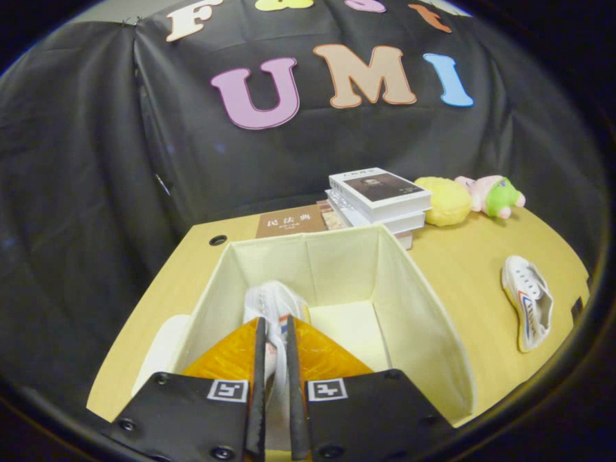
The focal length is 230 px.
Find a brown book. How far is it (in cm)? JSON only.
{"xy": [291, 222], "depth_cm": 58.9}
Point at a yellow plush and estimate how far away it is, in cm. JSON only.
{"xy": [443, 201], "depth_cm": 45.3}
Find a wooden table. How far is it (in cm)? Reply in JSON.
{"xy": [467, 265], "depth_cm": 35.2}
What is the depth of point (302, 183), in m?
0.91
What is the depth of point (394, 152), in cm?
80.2
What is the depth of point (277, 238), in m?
0.27
